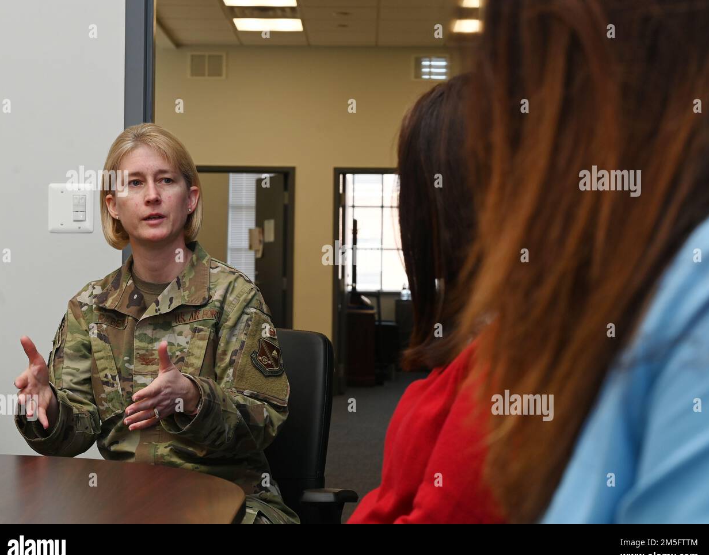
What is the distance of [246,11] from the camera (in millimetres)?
5812

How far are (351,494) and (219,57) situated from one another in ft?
19.0

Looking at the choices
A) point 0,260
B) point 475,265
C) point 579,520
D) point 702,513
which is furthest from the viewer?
point 0,260

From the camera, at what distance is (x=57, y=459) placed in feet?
3.75

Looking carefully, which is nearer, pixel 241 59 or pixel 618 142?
pixel 618 142

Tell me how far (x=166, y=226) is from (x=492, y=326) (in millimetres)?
1181

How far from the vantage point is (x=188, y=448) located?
4.22 feet

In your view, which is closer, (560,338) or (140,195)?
(560,338)

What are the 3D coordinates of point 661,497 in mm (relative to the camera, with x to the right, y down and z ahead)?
(126, 90, 287)

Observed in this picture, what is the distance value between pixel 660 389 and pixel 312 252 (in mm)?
6126

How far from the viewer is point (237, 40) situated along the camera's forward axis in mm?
6421

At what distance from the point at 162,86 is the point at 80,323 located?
5.50m

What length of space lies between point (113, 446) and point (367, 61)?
18.9 feet

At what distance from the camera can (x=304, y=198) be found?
6.42 meters

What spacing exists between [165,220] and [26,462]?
0.54m

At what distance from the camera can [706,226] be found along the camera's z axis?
0.29 metres

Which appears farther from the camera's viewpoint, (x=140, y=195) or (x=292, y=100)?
(x=292, y=100)

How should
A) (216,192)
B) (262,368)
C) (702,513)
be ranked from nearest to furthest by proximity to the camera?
1. (702,513)
2. (262,368)
3. (216,192)

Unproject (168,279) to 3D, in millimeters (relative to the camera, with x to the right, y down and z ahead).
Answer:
(-385, 5, 1454)

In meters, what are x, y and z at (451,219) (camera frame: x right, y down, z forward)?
(0.10, -0.06, 0.70)

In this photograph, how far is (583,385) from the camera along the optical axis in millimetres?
323

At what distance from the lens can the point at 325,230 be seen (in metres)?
6.41

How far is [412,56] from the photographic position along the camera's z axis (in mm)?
6553
